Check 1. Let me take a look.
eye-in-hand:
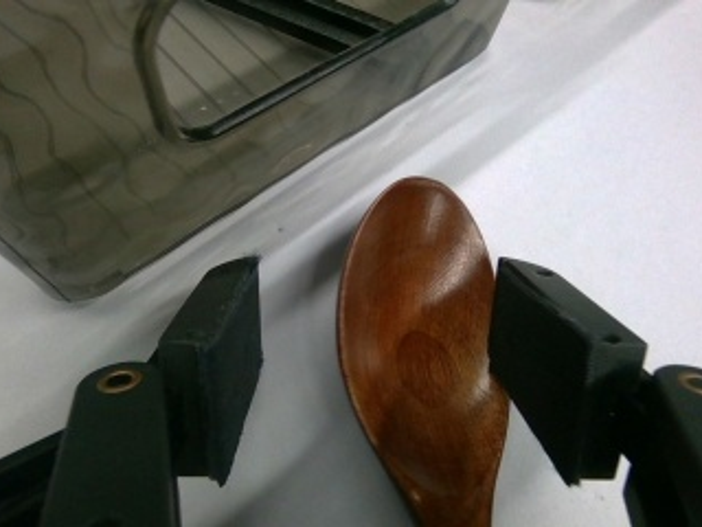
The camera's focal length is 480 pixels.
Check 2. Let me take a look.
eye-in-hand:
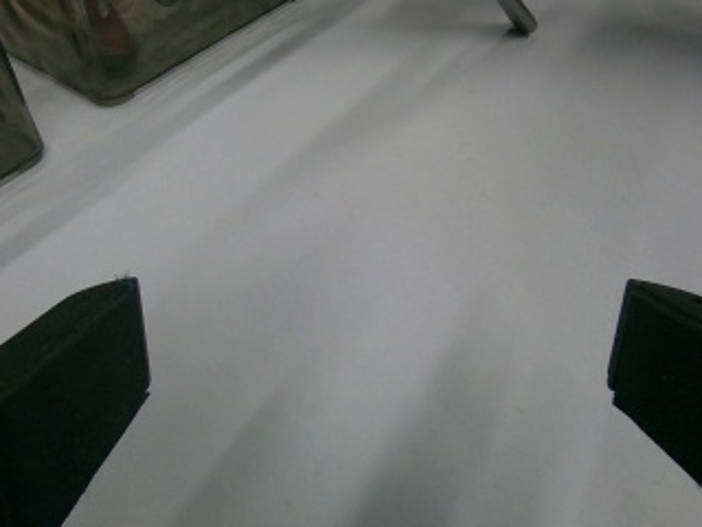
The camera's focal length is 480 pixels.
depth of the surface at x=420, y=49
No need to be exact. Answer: 26 centimetres
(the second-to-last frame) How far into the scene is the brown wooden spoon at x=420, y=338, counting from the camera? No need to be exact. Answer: 10 centimetres
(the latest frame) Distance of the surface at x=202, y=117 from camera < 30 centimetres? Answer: Yes
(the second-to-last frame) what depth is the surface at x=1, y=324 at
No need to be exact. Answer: 11 centimetres
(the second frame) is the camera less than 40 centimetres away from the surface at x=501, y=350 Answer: Yes
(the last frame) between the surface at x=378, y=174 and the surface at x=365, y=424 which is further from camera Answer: The surface at x=378, y=174
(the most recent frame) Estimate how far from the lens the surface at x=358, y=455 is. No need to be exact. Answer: 13 centimetres
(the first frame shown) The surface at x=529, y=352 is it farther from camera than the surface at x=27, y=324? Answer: No
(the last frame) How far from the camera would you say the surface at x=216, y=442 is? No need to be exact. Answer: 13 centimetres
